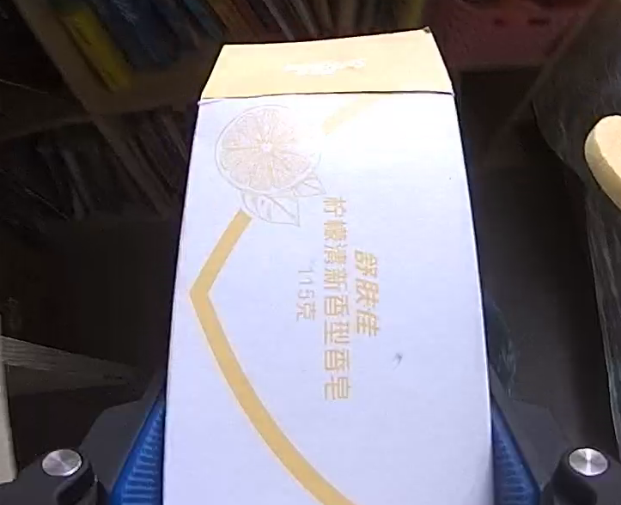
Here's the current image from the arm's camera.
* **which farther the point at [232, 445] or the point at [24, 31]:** The point at [24, 31]
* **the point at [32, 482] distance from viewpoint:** 68 mm
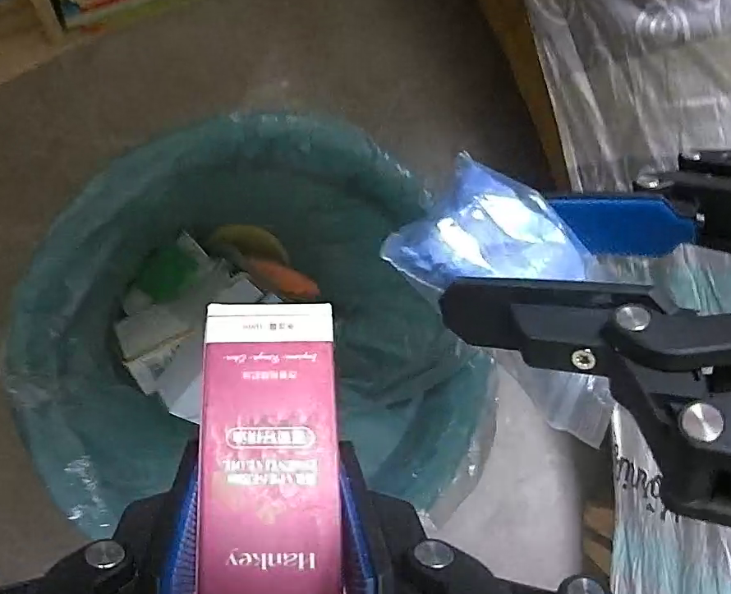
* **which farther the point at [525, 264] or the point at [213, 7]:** The point at [213, 7]
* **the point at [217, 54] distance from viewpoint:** 474 mm
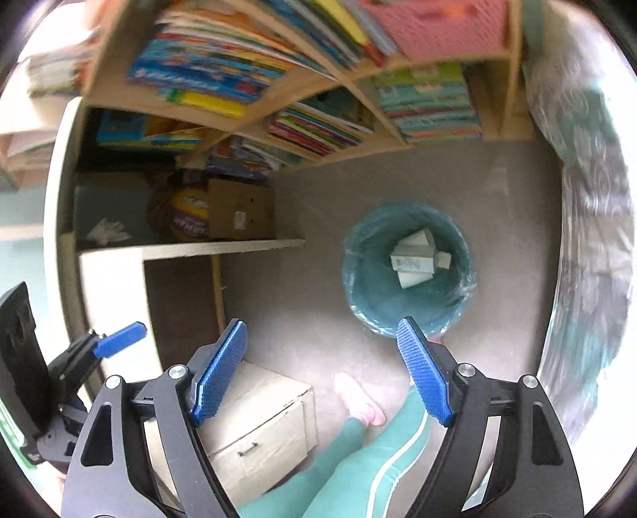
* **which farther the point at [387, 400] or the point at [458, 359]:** The point at [387, 400]
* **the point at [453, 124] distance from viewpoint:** 467 mm
